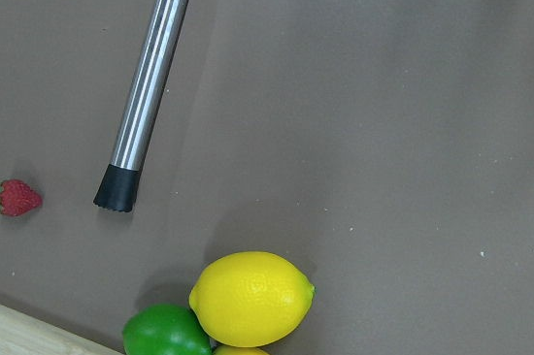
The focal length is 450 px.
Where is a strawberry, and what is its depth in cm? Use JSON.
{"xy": [15, 198], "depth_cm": 38.0}
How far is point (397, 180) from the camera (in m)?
0.35
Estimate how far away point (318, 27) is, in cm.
36.4
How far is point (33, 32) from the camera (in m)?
0.41
